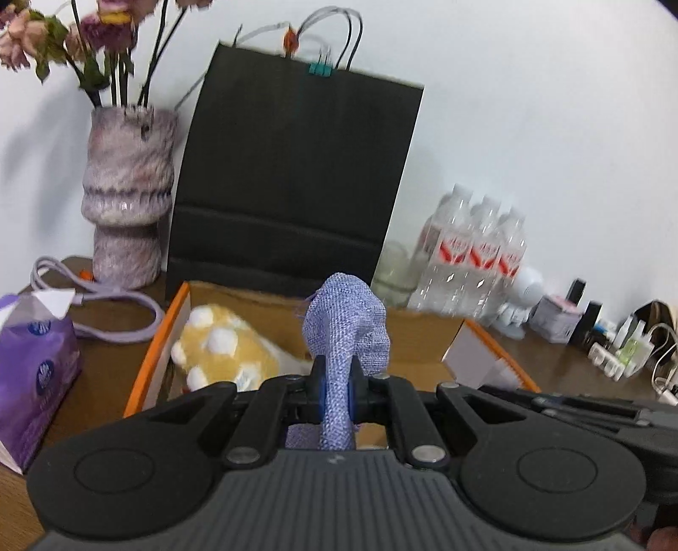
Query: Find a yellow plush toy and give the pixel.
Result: (220, 346)
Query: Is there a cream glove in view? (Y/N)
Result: N
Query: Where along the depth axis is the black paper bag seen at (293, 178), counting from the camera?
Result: ~33.8 cm
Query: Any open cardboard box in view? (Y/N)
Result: Y
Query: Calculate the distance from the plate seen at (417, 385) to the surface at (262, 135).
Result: I can't answer that: there isn't a plate in the photo.
